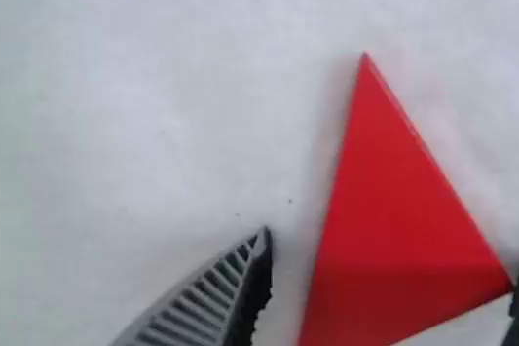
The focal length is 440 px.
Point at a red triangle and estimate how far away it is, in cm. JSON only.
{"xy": [406, 263], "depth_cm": 11.7}
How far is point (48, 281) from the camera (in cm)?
12.8
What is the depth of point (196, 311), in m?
0.091
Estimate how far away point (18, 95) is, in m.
0.107
